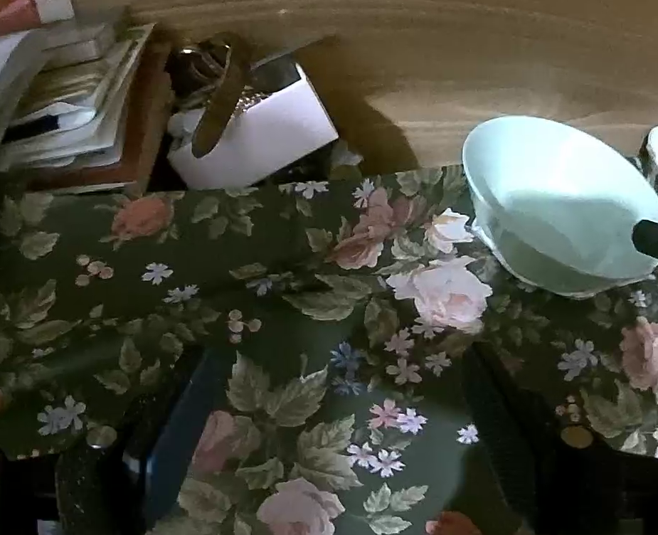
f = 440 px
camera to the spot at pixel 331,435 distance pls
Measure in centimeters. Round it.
Somewhere near 19 cm.
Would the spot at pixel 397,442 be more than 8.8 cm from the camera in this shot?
Yep.
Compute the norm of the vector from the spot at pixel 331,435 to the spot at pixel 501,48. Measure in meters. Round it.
Somewhere around 0.24 m.
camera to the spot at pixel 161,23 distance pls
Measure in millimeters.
Approximately 192 mm.
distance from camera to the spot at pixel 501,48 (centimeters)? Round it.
About 23 cm from the camera.
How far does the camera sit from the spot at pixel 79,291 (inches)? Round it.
Looks like 6 in.
